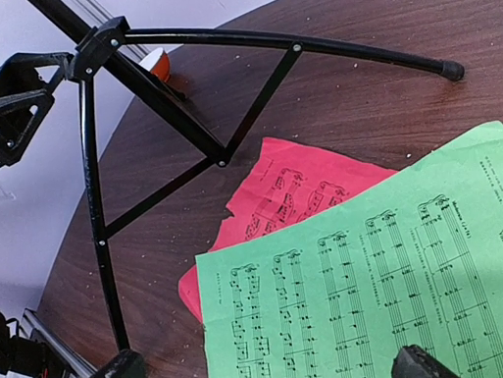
Query: After exchanging the positions of the green page @ [446, 260] and the red paper page @ [295, 180], would the camera see the red paper page @ [295, 180] as the more distant of the two?
Result: No.
Query: If the arm is centered on the green page @ [446, 260] and needs to be centered on the red paper page @ [295, 180], does it move left or right in the camera view?
Result: Left.
Query: Suppose someone mistakenly exchanged the positions of the red paper page @ [295, 180] and the green page @ [446, 260]. Would the red paper page @ [295, 180] end up on the right or left of the green page @ [446, 260] from this camera's view?
Result: Right.
Query: If the camera fired its flash, would the red paper page @ [295, 180] catch less of that light than the green page @ [446, 260]?
Result: Yes.
Query: A vertical line starts at the photo's centre and slides sideways. To cross the black metal tripod music stand @ [97, 47] before reaching a side edge, which way should it slide, left or right?
Result: Left.
